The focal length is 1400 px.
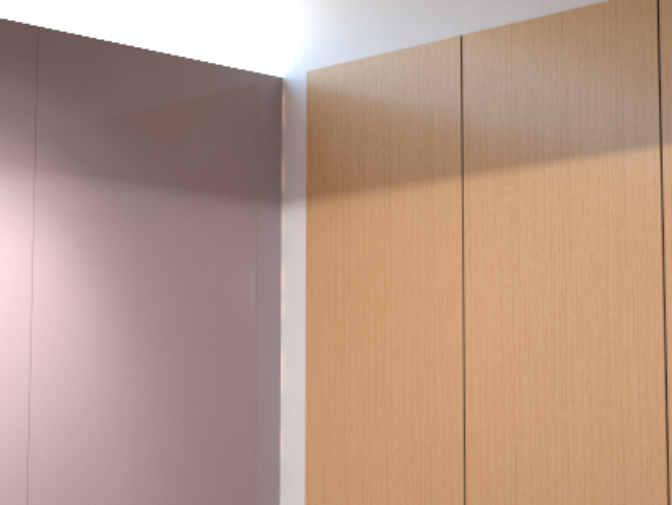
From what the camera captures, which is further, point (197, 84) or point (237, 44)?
point (237, 44)

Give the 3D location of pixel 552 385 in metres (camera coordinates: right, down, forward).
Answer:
(0.96, 0.59, 6.20)

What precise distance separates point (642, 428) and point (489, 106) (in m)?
1.68

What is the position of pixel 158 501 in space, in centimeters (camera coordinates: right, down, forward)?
(-87, 122, 685)

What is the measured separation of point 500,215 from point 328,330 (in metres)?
1.24

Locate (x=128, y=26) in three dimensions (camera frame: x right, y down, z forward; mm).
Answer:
(-1090, -1189, 7333)

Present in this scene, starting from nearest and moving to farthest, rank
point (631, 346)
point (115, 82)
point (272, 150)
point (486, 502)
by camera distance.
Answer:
1. point (631, 346)
2. point (486, 502)
3. point (115, 82)
4. point (272, 150)

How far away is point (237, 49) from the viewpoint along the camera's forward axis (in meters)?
7.86

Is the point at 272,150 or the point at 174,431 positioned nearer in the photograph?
the point at 174,431

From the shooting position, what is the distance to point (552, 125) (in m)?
6.30

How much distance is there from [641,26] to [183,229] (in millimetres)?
2490

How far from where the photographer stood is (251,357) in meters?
7.34

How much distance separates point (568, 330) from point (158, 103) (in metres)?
2.36

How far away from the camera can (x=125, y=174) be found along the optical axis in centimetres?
684

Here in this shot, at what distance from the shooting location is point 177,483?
6940 mm

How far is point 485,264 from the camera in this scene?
6.52m

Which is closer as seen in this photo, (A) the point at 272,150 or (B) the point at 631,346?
(B) the point at 631,346

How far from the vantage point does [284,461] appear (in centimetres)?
741

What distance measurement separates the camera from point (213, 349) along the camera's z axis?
716 cm

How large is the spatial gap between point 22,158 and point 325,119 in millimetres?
1689

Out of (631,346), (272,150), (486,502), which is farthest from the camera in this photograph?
(272,150)

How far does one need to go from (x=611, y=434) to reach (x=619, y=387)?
0.67 feet

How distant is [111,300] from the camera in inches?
265
